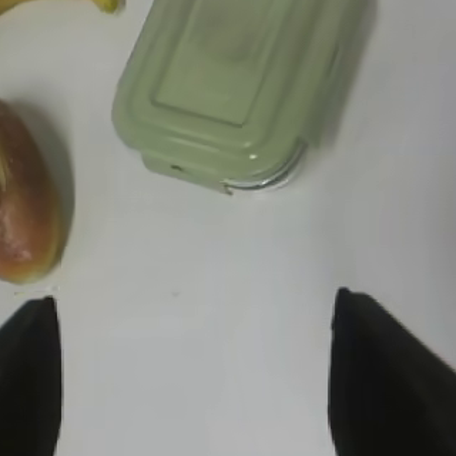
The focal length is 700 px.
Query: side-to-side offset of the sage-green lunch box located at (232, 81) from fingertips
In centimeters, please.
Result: About 2.4 cm to the right, I think.
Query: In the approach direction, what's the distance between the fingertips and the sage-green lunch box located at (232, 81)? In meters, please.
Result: 0.232 m from the fingertips.
